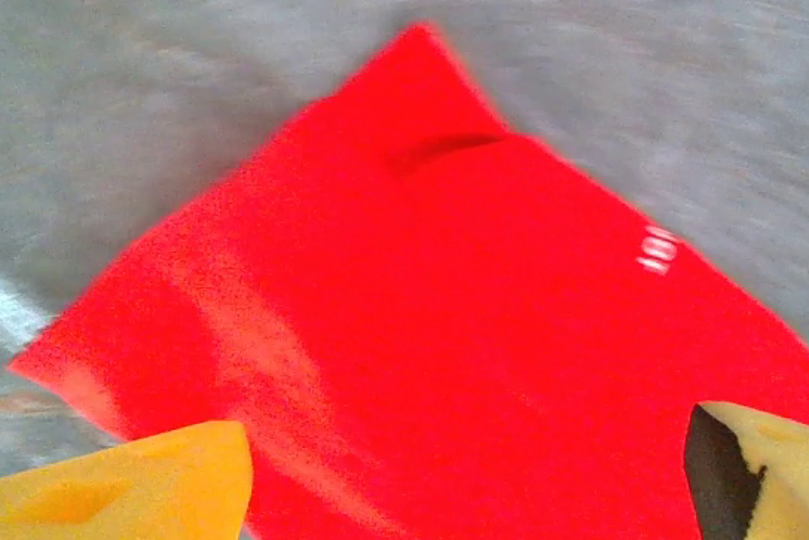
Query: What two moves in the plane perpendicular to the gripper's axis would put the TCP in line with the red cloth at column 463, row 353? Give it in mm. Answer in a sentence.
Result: Shift 1 mm left and 67 mm down.
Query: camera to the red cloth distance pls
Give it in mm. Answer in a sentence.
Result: The depth is 216 mm.
